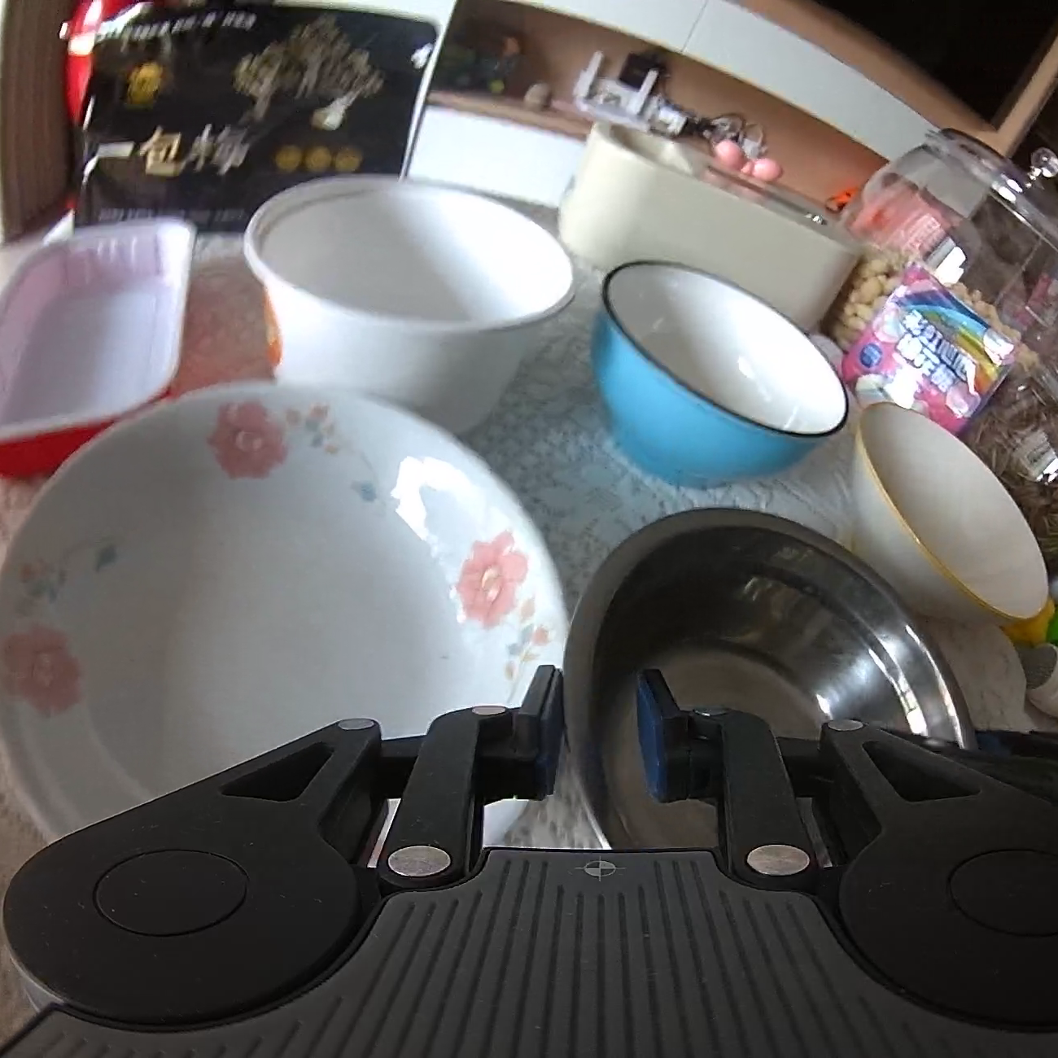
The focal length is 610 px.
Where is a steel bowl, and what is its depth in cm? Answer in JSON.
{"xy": [756, 615], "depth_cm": 24.4}
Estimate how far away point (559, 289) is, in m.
0.247
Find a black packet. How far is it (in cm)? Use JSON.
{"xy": [213, 108], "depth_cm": 24.6}
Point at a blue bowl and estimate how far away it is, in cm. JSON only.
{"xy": [715, 420], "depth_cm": 24.6}
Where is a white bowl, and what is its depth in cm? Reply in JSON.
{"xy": [408, 291], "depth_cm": 30.2}
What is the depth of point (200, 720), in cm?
15.7
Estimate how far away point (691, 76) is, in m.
1.490
